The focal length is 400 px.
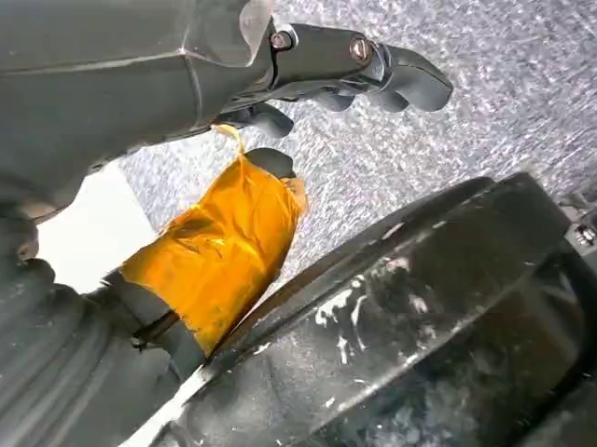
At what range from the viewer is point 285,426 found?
72 mm

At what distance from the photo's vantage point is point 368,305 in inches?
2.72

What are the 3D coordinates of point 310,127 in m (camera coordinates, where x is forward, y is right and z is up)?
(0.832, 0.026, 0.200)

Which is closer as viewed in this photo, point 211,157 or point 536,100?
point 536,100

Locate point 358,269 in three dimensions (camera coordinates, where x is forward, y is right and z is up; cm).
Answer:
(7.2, 1.1, -0.8)

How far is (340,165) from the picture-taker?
80.4cm

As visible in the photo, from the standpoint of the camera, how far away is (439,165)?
656 millimetres

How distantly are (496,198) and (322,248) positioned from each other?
817mm

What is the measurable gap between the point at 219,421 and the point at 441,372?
42mm

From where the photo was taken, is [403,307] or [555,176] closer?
[403,307]

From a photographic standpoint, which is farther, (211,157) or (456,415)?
(211,157)

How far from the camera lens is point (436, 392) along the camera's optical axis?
0.07 metres

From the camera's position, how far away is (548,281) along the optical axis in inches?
3.02

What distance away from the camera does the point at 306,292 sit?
0.257 ft

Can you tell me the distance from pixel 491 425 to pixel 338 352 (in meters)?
0.03

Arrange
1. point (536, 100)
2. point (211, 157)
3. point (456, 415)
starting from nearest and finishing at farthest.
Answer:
1. point (456, 415)
2. point (536, 100)
3. point (211, 157)

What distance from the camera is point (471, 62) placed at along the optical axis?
0.58 meters

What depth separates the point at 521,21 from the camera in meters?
0.52

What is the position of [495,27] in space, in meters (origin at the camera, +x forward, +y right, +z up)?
(0.545, 0.283, 0.283)

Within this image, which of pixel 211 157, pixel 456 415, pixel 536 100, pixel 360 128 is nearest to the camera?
pixel 456 415

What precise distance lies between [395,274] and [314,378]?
0.076 feet

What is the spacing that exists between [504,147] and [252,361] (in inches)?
24.08
